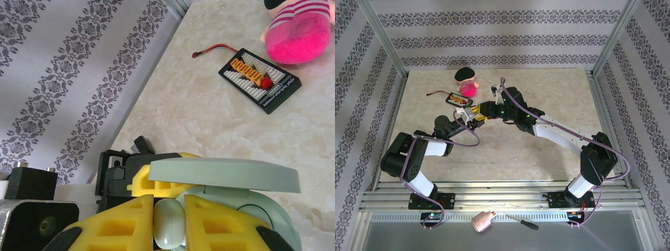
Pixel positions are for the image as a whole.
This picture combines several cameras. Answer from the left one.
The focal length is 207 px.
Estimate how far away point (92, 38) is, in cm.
55.4
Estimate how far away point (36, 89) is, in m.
0.506
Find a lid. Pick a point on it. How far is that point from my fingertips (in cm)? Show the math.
Where the fingertips would meet: at (169, 205), depth: about 9.3 cm
Lid: at (225, 175), depth: about 6.7 cm
Ahead = object depth - fingertip depth = 6.7 - 9.3 = -2.6 cm
Right of the fingertips: about 1.8 cm
Down from the fingertips: about -2.0 cm
Total distance = sqrt(ahead^2 + right^2 + down^2) = sqrt((-2.6)^2 + 1.8^2 + (-2.0)^2) = 3.7 cm
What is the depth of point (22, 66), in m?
0.477
